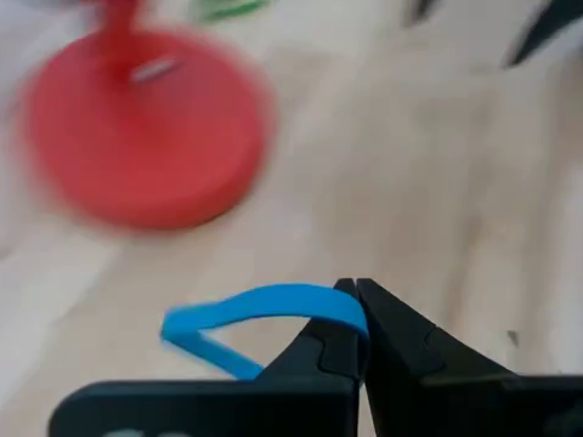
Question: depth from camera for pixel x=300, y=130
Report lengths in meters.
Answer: 0.283 m

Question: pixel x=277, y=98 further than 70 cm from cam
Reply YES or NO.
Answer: NO

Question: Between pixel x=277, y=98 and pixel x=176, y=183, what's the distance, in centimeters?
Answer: 11.6 cm

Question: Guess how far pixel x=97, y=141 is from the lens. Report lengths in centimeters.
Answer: 22.3 cm

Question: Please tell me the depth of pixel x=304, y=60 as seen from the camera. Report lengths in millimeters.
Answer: 317 mm

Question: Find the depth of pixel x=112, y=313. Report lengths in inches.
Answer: 8.2 in

